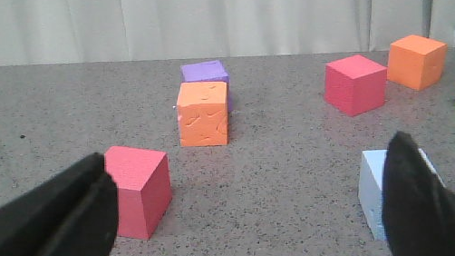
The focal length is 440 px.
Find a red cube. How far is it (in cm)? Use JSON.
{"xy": [354, 78], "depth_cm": 59.5}
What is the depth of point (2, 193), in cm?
50.1
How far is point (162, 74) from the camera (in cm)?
77.0
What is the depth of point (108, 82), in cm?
75.2
